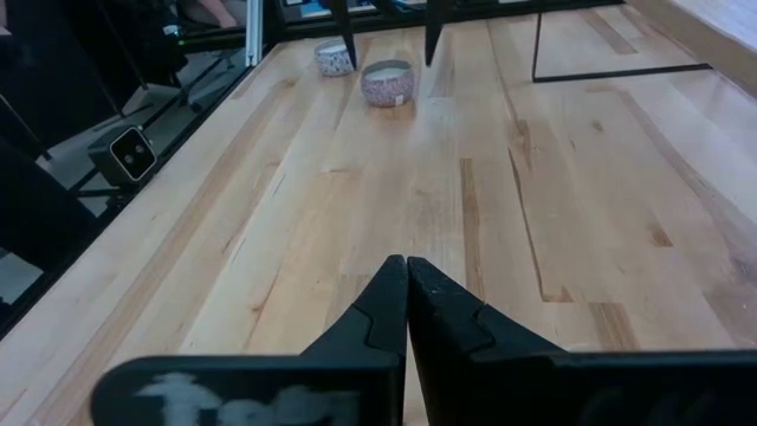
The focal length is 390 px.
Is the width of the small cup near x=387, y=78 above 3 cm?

yes

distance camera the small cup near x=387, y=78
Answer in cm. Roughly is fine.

43 cm

